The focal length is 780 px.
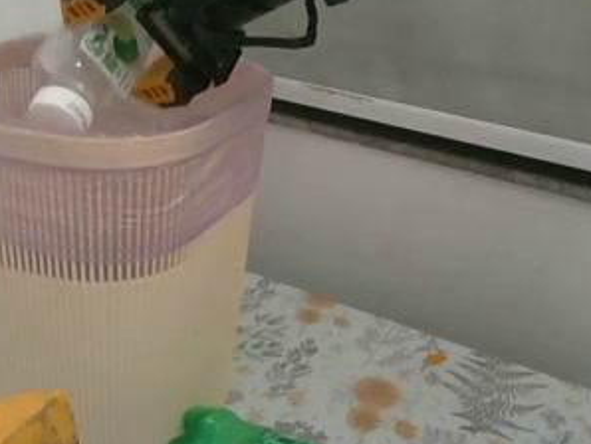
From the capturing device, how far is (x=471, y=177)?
910mm

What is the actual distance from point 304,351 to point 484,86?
34.4 centimetres

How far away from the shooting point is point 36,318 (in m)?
0.55

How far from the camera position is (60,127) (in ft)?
1.65

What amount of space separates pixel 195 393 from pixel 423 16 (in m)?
0.47

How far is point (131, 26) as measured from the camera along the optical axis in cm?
52.4

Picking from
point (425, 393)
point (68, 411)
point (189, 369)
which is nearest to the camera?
point (68, 411)

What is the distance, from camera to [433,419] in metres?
0.73

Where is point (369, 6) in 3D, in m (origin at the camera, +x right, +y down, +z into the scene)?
(0.085, -0.247, 0.874)

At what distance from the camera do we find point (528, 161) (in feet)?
2.84

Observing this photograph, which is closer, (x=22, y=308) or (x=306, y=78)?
(x=22, y=308)

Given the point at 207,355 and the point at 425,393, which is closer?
the point at 207,355

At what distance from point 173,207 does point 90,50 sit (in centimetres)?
12.3

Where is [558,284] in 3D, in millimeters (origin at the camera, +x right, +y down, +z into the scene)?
(308, 72, 907)

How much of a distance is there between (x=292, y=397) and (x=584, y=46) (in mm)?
453

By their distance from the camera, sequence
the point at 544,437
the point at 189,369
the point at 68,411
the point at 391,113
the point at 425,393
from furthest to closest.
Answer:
the point at 391,113 > the point at 425,393 > the point at 544,437 > the point at 189,369 > the point at 68,411

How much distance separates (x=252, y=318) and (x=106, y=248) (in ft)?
1.20

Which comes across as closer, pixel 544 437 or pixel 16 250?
pixel 16 250

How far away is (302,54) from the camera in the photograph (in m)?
0.94

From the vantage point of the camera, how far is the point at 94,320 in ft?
1.78

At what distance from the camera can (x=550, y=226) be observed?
2.897ft

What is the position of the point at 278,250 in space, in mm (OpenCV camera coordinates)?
(-22, 37, 1091)

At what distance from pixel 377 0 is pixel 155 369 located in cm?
49.4
